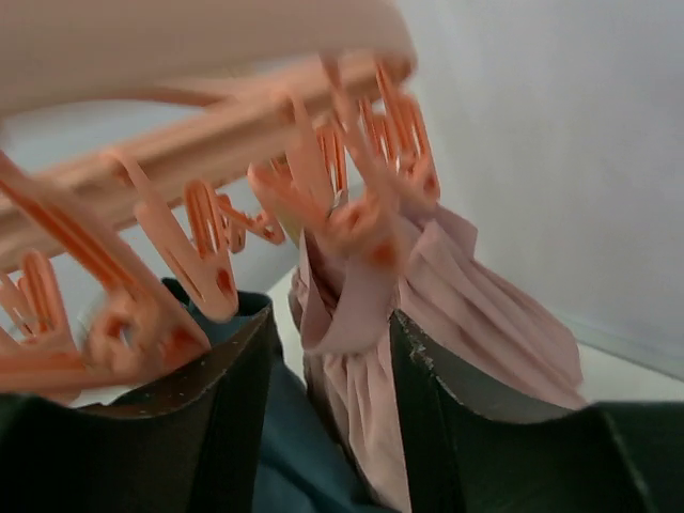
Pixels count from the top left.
Q1. Which is closer: the spot at [248, 446], the spot at [124, 126]?
(1) the spot at [124, 126]
(2) the spot at [248, 446]
A1. (2)

Q2. Is the spot at [468, 452] at less than 1 inch from the camera?
(1) No
(2) Yes
A2. (1)

Q3. Relative to the camera, is the spot at [415, 282] nearer than the spot at [266, 481]?
(1) Yes
(2) No
A3. (1)

Q4. Depth estimate for the spot at [669, 124], please.
(1) 4 inches
(2) 2 inches
(3) 12 inches
(4) 7 inches
A4. (3)

Q5. Calculate the distance from the spot at [468, 452] to the spot at [124, 126].
(1) 32 inches
(2) 20 inches
(3) 49 inches
(4) 77 inches
A5. (1)

Q6. camera to the spot at [293, 467] distance pls
(1) 9 inches
(2) 13 inches
(3) 27 inches
(4) 19 inches
A6. (2)

